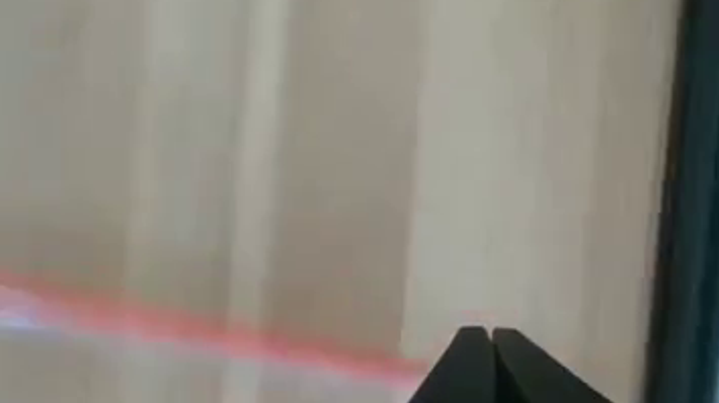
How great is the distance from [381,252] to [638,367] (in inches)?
4.37

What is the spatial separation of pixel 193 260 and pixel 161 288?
1.3cm

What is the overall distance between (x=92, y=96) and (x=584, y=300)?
17.8 cm

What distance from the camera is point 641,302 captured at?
0.241 meters

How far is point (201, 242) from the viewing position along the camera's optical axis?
0.210 m

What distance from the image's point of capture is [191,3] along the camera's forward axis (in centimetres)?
21.0

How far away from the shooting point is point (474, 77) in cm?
22.8

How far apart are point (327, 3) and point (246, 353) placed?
4.55 inches

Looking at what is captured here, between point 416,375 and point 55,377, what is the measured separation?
112 millimetres

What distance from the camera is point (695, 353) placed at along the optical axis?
0.754 ft

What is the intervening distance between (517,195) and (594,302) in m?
0.051

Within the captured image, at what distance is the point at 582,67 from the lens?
237 mm

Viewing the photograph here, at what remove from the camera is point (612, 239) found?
0.239 m

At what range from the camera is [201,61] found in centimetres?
21.1

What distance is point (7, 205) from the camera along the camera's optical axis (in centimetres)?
19.9

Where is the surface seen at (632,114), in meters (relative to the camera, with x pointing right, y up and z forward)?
(0.102, 0.033, 0.241)

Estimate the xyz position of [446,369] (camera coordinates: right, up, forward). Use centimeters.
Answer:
(1.1, -2.2, 8.4)

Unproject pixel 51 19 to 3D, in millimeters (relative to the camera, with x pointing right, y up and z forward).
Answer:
(-89, 52, 202)
